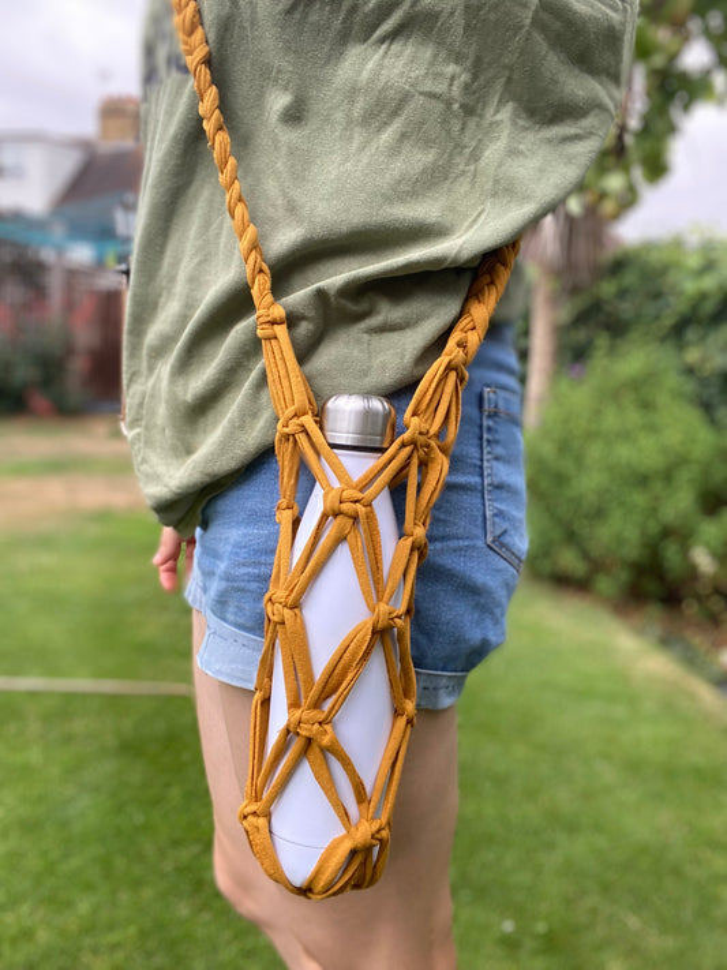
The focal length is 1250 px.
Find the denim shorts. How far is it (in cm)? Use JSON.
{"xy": [443, 575], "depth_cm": 73.7}
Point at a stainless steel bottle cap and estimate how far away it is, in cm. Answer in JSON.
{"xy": [358, 422], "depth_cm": 68.6}
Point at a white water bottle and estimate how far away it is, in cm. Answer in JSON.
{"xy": [323, 636], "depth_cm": 68.2}
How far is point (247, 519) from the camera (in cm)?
73.0
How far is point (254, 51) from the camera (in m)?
0.72
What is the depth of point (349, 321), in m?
0.72
